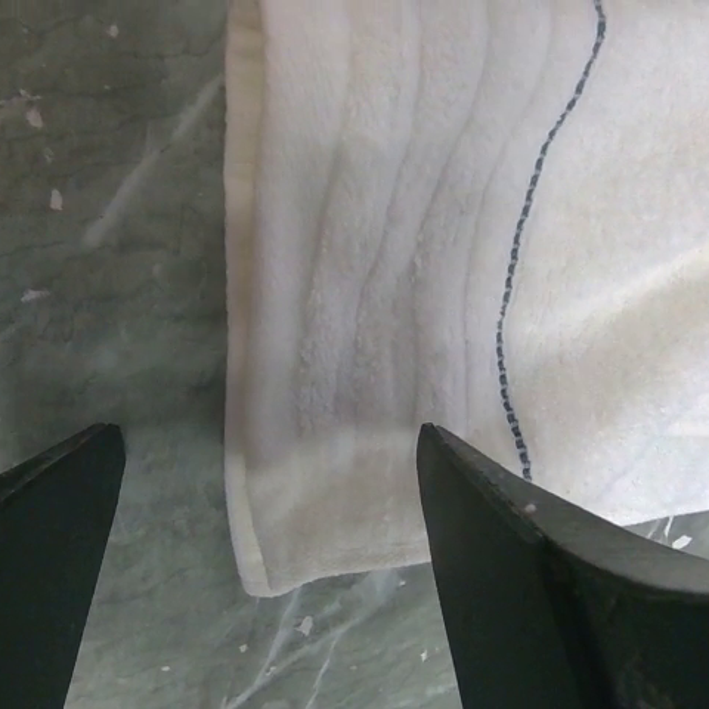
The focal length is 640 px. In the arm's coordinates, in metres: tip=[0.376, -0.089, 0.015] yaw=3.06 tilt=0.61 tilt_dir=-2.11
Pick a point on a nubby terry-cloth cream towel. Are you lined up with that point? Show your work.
Nubby terry-cloth cream towel: at (573, 195)
Going straight down, the gripper lands at: (254, 413)
Offset right in the picture ≈ 0.083 m
Offset up in the picture ≈ 0.051 m
Picture right, in the arm's axes = (cos(yaw), sin(yaw)) = (cos(3.06), sin(3.06)) = (-0.997, 0.082)
Picture up, in the arm's axes = (-sin(yaw), cos(yaw)) = (-0.082, -0.997)
Move = offset right × picture right + offset up × picture up = 0.083 × (-0.997, 0.082) + 0.051 × (-0.082, -0.997) = (-0.087, -0.044) m
Target = tip + move = (0.376, -0.089) + (-0.087, -0.044) = (0.289, -0.133) m
Length of the move = √((-0.087)² + (-0.044)²) = 0.097 m
Lined up (within 0.02 m)? 0.097 ≥ 0.02, so no
